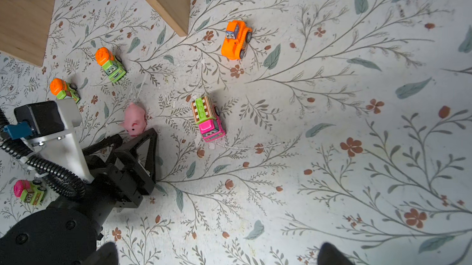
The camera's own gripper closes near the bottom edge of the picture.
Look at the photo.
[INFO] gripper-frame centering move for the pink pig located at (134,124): left: 4.9 inches / down: 2.0 inches
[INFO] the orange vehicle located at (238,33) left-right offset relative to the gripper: right: 1.2 inches
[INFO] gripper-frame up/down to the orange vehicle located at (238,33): up: 2.8 inches
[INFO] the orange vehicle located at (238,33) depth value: 10.8 inches
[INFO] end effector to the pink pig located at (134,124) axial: 9.3 inches
